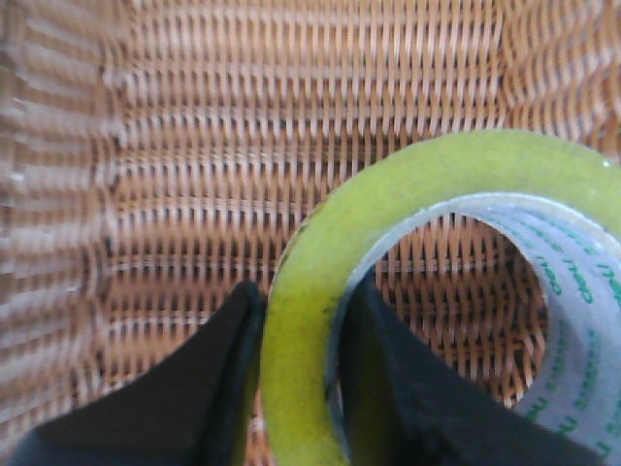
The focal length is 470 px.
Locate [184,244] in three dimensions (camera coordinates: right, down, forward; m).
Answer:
(-0.054, 0.014, 0.204)

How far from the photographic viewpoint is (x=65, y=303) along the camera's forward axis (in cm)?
17.8

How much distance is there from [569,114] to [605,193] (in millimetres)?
94

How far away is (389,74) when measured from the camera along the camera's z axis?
21.3 centimetres

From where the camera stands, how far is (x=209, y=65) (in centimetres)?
21.3

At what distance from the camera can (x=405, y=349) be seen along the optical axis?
0.275ft

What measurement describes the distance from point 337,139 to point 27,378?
0.482ft

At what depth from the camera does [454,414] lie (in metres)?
0.07

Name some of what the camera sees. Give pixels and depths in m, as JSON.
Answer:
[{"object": "tape", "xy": [426, 194], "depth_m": 0.105}, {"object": "basket floor", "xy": [243, 145], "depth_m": 0.209}]

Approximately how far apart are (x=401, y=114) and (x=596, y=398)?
0.13 metres

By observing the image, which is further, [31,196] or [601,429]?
[31,196]

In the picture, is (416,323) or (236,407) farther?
(416,323)

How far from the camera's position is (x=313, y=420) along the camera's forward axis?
10.7 centimetres

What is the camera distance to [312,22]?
0.709ft

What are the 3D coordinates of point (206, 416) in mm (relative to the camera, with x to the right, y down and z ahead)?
(-13, 26, 60)

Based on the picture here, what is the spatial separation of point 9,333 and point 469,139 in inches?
6.03

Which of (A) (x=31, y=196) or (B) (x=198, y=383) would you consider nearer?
(B) (x=198, y=383)

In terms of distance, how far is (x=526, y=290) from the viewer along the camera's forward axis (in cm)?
19.7
